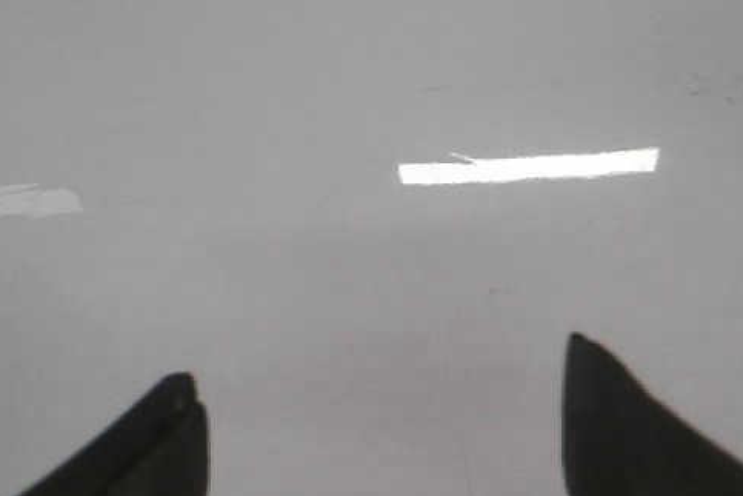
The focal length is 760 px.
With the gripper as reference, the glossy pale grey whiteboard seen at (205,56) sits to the left.
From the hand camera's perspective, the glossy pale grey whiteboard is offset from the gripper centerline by 0.5 inches up.
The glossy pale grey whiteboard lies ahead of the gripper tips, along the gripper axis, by 11.3 inches.
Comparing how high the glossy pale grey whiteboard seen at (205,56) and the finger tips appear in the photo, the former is higher.
